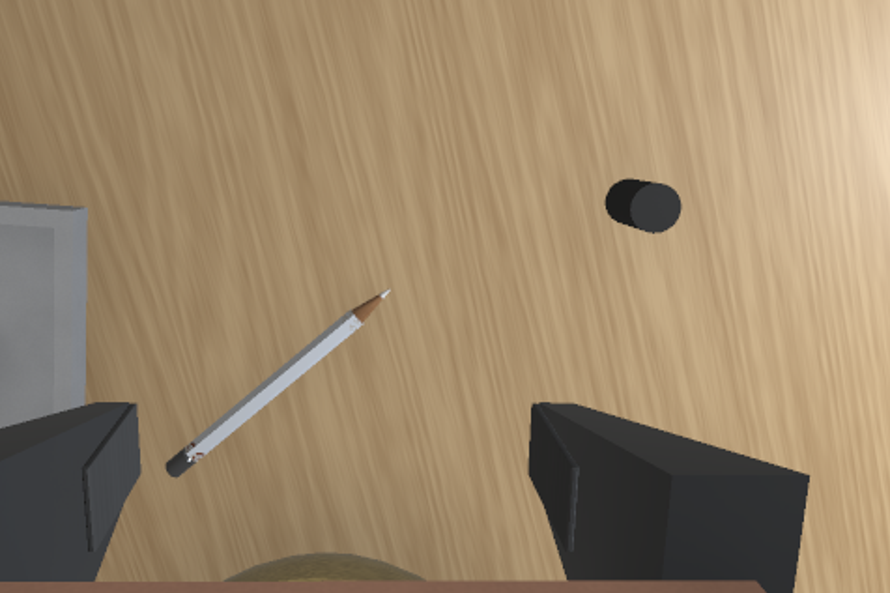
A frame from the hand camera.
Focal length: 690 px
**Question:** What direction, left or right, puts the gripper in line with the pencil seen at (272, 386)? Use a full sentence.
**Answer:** With the gripper as reference, the pencil seen at (272, 386) sits to the left.

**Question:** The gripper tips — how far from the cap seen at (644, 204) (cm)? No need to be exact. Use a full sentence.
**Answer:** The gap between the jaw tips and the cap seen at (644, 204) is about 13 centimeters.

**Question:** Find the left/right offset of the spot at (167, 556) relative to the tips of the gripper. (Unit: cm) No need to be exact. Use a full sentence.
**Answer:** To line the gripper up with the spot at (167, 556), it needs to move 7 centimeters to the left.

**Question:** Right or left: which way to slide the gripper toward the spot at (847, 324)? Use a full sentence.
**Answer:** Measured against the claw, the spot at (847, 324) lies right.

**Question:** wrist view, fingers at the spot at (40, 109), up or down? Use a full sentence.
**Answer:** Going by the hand-eye camera, the hand must shift toward the spot at (40, 109) up.

